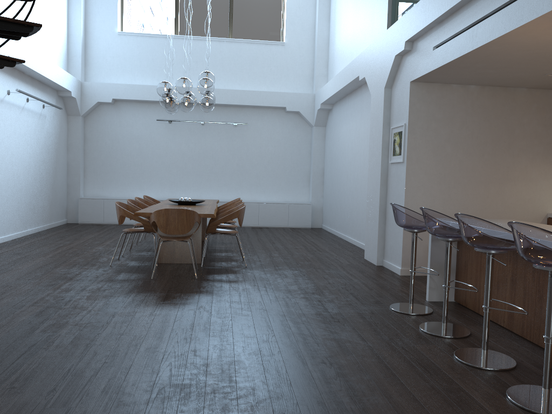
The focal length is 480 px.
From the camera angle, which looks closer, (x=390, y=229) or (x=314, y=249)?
(x=390, y=229)

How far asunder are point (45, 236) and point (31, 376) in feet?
22.0

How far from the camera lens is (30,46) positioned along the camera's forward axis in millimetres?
9010

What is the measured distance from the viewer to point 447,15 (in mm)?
5070

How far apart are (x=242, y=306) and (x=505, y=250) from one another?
2.36 metres

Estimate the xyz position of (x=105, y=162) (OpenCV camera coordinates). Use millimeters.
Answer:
(-4169, -1090, 11717)

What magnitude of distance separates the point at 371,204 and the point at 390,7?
282cm

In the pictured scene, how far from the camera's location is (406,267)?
6.26 metres

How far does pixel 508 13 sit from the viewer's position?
4.02m

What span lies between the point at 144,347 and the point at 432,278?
298cm

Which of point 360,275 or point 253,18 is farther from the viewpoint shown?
point 253,18

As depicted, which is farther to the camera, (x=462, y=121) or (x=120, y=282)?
(x=462, y=121)

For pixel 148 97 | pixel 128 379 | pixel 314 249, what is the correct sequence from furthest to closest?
1. pixel 148 97
2. pixel 314 249
3. pixel 128 379

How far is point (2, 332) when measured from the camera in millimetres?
3570

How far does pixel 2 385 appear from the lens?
2700mm

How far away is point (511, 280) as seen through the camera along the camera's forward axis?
13.1 ft

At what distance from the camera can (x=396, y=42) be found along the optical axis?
20.8 ft

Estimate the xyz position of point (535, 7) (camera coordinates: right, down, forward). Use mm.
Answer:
(1993, -1530, 3671)

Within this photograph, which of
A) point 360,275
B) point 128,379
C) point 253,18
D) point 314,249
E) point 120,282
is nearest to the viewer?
point 128,379

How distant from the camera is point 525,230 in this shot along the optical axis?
257 cm

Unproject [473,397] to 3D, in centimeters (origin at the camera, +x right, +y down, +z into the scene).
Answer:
(113, 109, 273)

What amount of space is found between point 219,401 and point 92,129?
10.4 m

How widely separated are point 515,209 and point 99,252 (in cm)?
600
